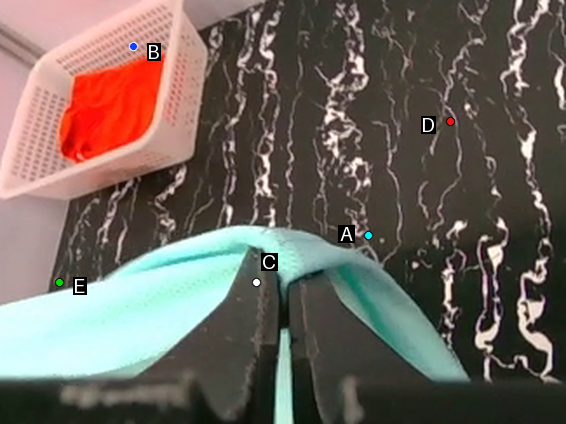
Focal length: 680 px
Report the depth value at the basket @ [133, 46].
Close to 103.5 cm.
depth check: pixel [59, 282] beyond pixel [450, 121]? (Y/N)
Y
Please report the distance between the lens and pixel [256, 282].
About 11.8 cm.
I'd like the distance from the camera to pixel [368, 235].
Estimated at 70.5 cm.
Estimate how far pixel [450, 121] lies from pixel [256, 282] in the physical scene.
Estimated: 61.5 cm.
